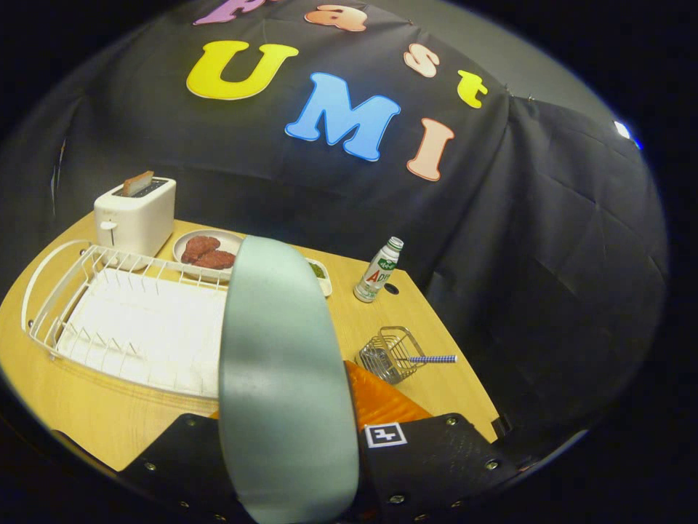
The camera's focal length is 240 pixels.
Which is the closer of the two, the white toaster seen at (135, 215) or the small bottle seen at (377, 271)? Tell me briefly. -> The white toaster sits closer.
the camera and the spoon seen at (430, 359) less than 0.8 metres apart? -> Yes
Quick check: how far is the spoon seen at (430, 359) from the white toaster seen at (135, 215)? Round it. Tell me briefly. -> 0.58 metres
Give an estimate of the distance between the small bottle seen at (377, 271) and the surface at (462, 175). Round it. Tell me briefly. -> Just about 0.74 metres.
